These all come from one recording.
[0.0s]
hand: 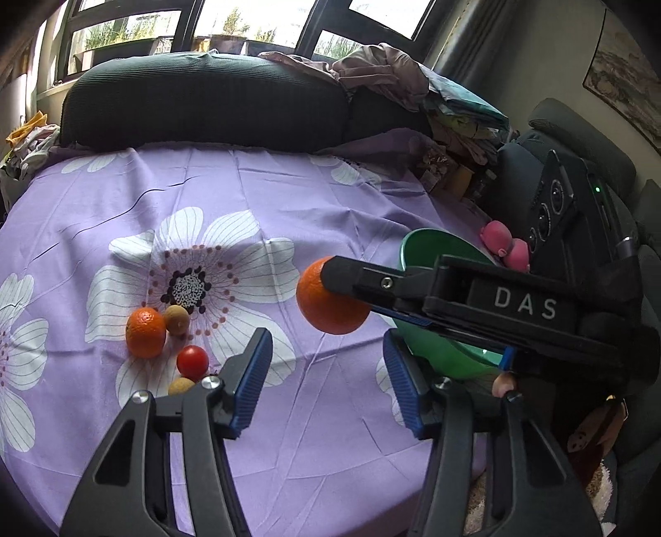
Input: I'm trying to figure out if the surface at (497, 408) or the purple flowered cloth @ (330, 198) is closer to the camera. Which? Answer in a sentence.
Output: Between the surface at (497, 408) and the purple flowered cloth @ (330, 198), the one more in the foreground is the surface at (497, 408).
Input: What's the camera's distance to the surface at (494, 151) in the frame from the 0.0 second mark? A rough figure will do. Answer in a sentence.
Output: Measured from the camera, the surface at (494, 151) in the frame from the 0.0 second mark is 0.71 m away.
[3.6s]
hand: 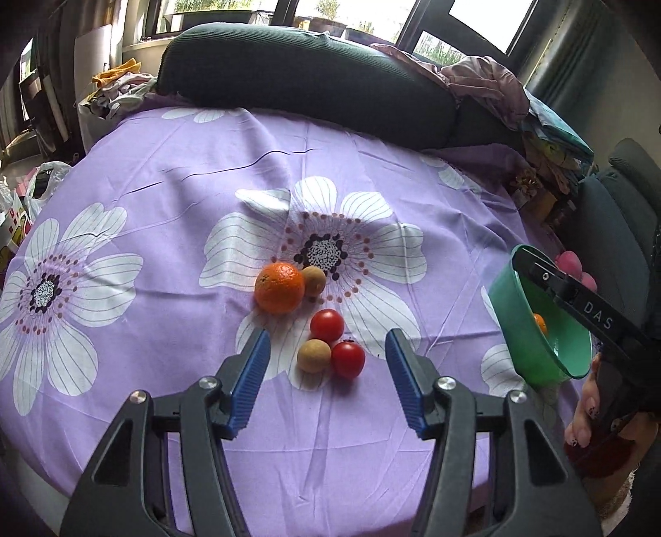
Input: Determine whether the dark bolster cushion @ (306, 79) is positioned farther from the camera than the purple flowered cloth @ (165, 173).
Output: yes
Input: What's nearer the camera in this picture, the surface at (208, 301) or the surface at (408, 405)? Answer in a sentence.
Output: The nearer to the camera, of the surface at (208, 301) and the surface at (408, 405), is the surface at (408, 405).
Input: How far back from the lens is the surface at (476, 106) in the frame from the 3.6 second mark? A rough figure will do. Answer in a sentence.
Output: The z-distance from the camera to the surface at (476, 106) in the frame from the 3.6 second mark is 0.51 m.
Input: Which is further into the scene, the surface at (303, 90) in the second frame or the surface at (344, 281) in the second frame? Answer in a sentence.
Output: Between the surface at (344, 281) in the second frame and the surface at (303, 90) in the second frame, the one that lies farther from the camera is the surface at (303, 90) in the second frame.
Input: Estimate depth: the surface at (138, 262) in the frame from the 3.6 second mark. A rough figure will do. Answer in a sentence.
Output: The camera is separated from the surface at (138, 262) in the frame from the 3.6 second mark by 0.19 m.
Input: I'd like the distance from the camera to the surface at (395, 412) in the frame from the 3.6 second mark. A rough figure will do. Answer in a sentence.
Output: The surface at (395, 412) in the frame from the 3.6 second mark is at a depth of 0.18 m.
